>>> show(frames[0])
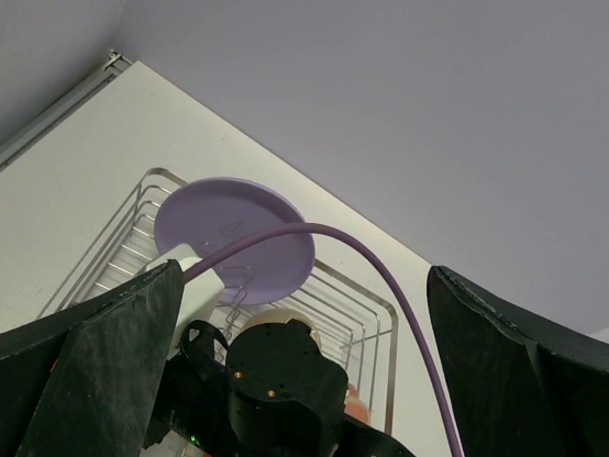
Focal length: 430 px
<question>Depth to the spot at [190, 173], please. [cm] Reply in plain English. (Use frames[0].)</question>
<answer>Maybe 70.4 cm.</answer>
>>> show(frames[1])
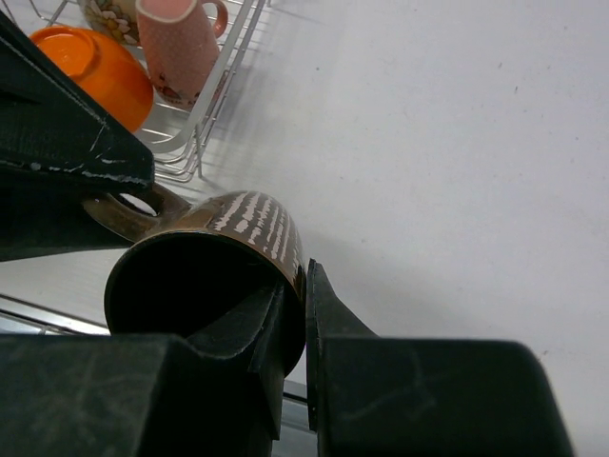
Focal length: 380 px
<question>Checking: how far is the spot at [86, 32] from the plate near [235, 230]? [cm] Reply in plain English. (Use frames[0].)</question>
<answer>approx 38.0 cm</answer>
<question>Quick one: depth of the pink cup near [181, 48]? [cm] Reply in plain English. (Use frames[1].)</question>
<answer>It's roughly 29.9 cm from the lens.</answer>
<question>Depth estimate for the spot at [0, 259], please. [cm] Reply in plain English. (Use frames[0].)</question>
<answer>That's 48.8 cm.</answer>
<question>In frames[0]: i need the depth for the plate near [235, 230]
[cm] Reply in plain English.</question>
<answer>Approximately 54.3 cm.</answer>
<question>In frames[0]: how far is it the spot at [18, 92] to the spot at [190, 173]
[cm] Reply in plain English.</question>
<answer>Around 24.9 cm.</answer>
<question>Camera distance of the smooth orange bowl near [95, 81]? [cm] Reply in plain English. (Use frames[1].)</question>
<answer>Maybe 30.3 cm.</answer>
